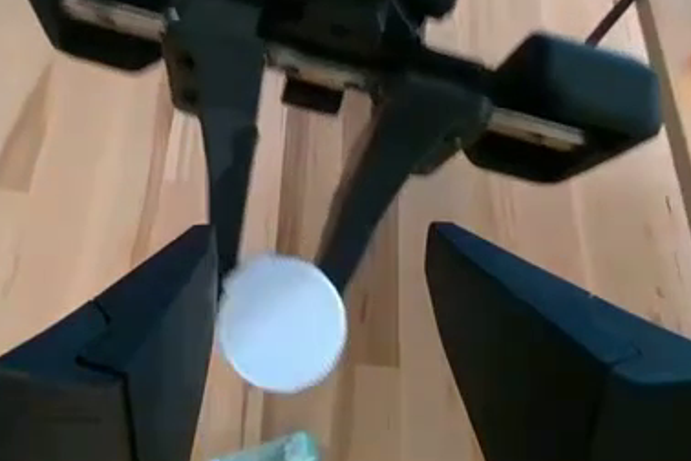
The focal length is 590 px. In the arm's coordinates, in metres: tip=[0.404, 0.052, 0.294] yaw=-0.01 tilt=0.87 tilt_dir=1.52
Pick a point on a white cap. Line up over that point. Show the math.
White cap: pixel (282, 324)
Going straight down, the gripper lands at: (320, 275)
Offset right in the image ≈ -0.008 m
Offset up in the image ≈ -0.009 m
Image right, in the arm's axes = (cos(yaw), sin(yaw)) = (cos(-0.01), sin(-0.01)) = (1.000, -0.010)
Image up, in the arm's axes = (-sin(yaw), cos(yaw)) = (0.010, 1.000)
Move = offset right · image right + offset up · image up = -0.008 · (1.000, -0.010) + (-0.009) · (0.010, 1.000) = (-0.008, -0.009) m
Goal = tip + move = (0.404, 0.052) + (-0.008, -0.009) = (0.396, 0.043) m
Length of the move = √((-0.008)² + (-0.009)²) = 0.012 m
Lined up to begin with (within 0.02 m)? 0.012 < 0.02, so yes
